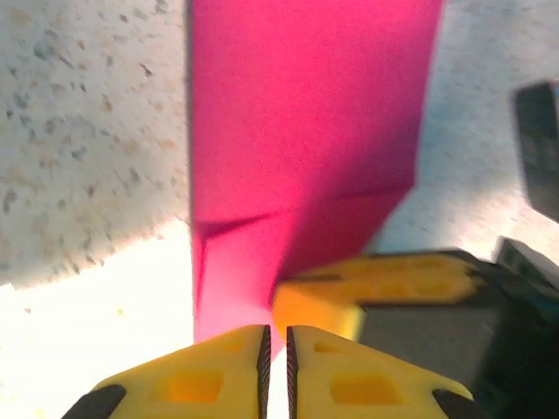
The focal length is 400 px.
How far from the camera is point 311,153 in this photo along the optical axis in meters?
0.131

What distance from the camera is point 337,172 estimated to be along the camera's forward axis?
141 mm

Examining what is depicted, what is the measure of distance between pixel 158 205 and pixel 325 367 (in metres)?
0.063

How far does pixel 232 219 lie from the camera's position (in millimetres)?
124

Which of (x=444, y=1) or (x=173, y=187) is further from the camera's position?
(x=444, y=1)

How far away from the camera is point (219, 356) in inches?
2.90

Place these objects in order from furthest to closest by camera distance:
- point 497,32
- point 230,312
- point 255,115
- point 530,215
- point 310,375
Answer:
point 530,215 → point 497,32 → point 230,312 → point 255,115 → point 310,375

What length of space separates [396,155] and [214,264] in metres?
0.081

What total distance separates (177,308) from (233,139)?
0.181 feet

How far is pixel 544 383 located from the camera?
10.8 cm

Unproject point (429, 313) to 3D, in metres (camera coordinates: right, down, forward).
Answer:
(0.040, 0.028, 0.107)

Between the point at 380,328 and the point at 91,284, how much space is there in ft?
0.259

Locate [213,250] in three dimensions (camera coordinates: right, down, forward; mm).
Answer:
(-20, 12, 124)

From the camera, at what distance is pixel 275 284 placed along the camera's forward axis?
0.144 metres

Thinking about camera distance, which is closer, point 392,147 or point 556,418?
point 556,418

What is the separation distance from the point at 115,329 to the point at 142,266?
0.020m

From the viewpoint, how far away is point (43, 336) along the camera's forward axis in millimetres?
104

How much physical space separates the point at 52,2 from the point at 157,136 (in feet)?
0.118

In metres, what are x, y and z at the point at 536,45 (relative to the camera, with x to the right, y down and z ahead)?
(0.120, -0.077, 0.185)

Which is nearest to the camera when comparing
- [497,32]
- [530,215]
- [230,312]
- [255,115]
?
[255,115]

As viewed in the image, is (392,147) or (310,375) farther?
(392,147)

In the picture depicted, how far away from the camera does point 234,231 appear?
0.126 m

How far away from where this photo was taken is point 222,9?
0.325 ft
